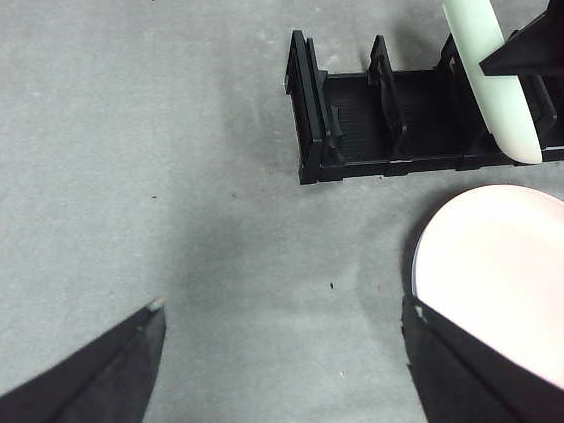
The depth of the spot at pixel [485, 315] is 400 mm.
The range from the camera to the spot at pixel [446, 252] is 417 mm.
Relative to the camera, the spot at pixel [201, 259] sits at a depth of 399 mm.
